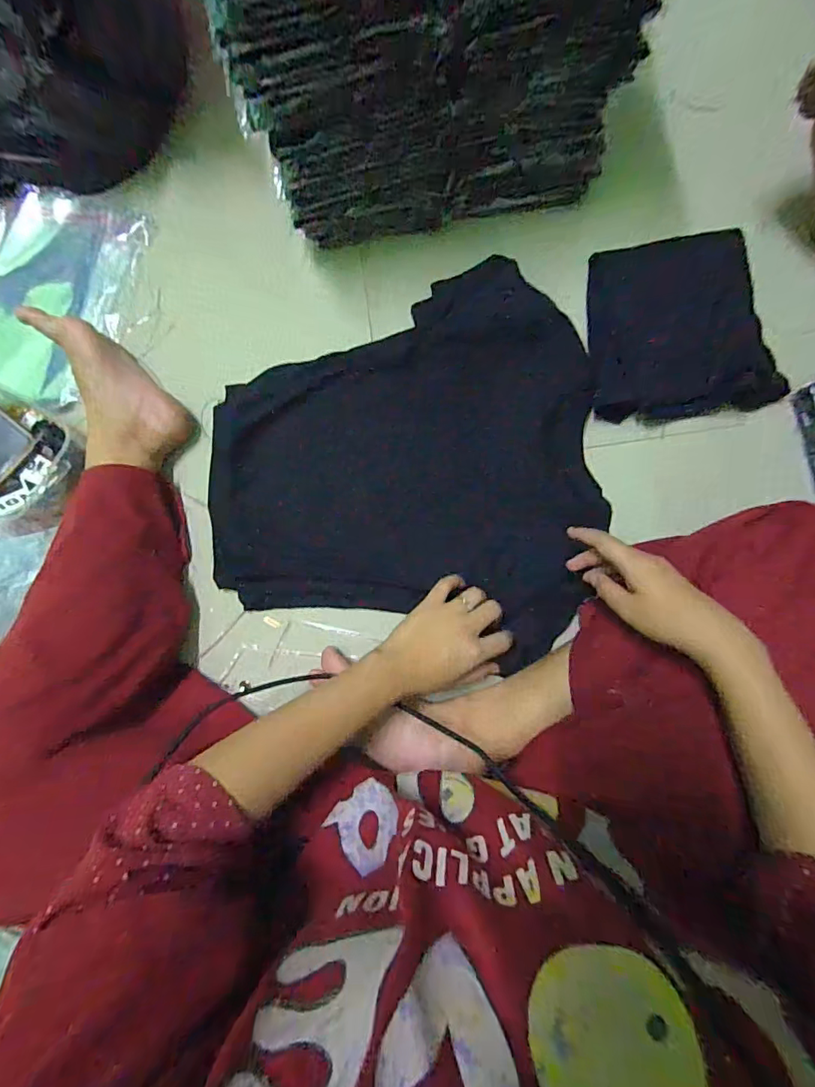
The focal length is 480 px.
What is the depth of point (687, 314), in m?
0.51
